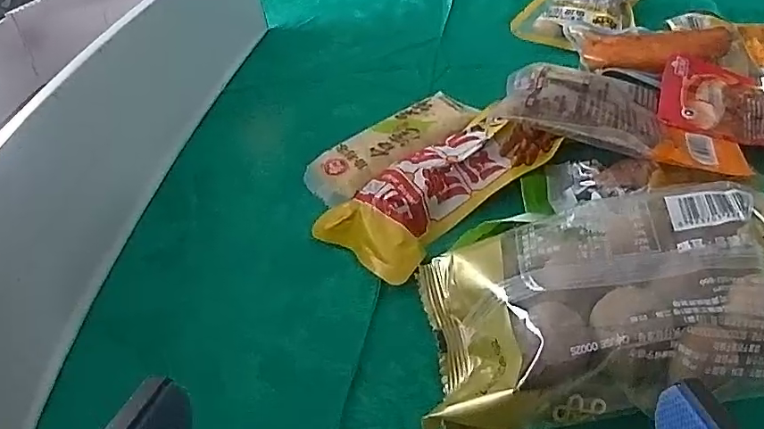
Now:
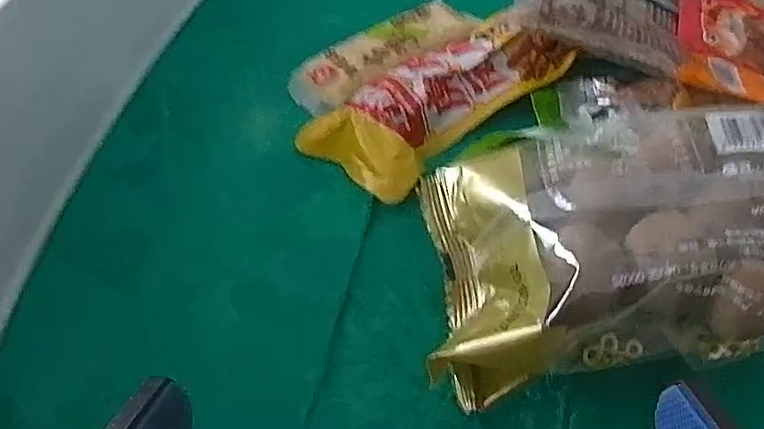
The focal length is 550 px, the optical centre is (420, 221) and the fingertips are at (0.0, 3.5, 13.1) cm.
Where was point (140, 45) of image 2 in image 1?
[167, 136]
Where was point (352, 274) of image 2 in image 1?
[362, 349]
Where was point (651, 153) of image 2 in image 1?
[613, 237]
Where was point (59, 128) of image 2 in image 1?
[96, 215]
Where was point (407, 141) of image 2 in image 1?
[410, 230]
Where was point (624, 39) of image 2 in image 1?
[602, 126]
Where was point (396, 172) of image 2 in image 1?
[400, 258]
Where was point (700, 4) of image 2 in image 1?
[680, 79]
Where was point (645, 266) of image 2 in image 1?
[601, 337]
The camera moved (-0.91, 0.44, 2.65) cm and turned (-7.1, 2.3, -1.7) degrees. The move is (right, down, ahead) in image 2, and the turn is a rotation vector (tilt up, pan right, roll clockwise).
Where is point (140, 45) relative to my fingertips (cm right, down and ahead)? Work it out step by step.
Same point in image 1: (167, 136)
Lens distortion: too large to triangulate
Depth ≈ 28.5 cm
Right of the camera ≈ -16.7 cm
Down from the camera ≈ -10.5 cm
Offset = (right, down, depth) − fingertips = (-16.7, -10.5, 28.5) − (0.0, 3.5, 13.1) = (-16.7, -14.0, 15.4) cm
Between the fingers? no
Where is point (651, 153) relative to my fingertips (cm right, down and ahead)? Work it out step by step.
Same point in image 1: (613, 237)
Lens distortion: too large to triangulate
Depth ≈ 13.8 cm
Right of the camera ≈ 6.2 cm
Down from the camera ≈ -1.8 cm
Offset = (right, down, depth) − fingertips = (6.2, -1.8, 13.8) − (0.0, 3.5, 13.1) = (6.2, -5.3, 0.7) cm
Between the fingers? no
